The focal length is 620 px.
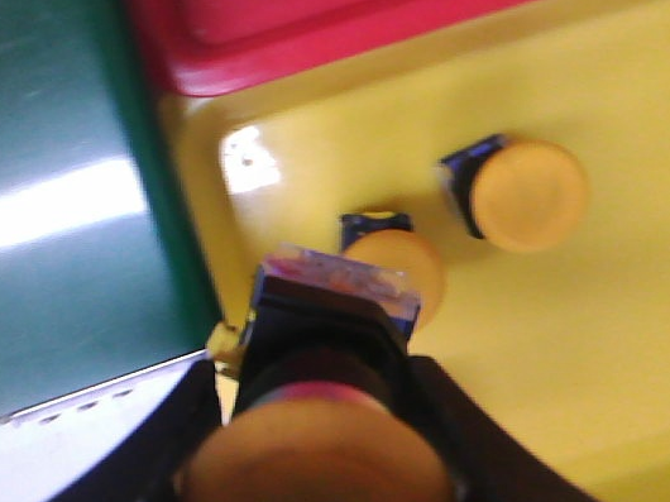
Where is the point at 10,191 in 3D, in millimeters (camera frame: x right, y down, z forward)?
(-110, -20, 209)

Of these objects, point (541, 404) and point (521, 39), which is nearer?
point (521, 39)

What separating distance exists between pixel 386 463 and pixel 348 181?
0.696 ft

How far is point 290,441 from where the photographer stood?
75 mm

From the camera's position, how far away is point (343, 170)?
0.913 feet

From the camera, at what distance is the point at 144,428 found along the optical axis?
3.45 inches

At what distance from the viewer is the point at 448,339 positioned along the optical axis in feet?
0.965

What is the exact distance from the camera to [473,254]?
28.8 cm

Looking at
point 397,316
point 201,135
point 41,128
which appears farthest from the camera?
point 201,135

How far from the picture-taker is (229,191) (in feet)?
0.900

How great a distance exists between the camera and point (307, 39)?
24.0cm

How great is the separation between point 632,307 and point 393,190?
0.124m

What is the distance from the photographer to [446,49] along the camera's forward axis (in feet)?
0.853

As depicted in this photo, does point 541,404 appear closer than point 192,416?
No

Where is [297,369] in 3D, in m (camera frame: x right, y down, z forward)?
(-0.006, 0.018, 0.094)

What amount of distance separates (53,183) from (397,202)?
144 millimetres

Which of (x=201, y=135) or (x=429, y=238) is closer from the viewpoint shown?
(x=201, y=135)

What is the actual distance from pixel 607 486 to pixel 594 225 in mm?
125

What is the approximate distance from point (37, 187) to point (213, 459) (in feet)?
0.539

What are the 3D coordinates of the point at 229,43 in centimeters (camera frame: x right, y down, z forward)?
(-4.4, -8.7, 25.9)

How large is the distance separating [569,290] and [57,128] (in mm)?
227

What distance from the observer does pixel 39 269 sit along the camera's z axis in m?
0.213

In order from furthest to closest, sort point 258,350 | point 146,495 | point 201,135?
1. point 201,135
2. point 258,350
3. point 146,495
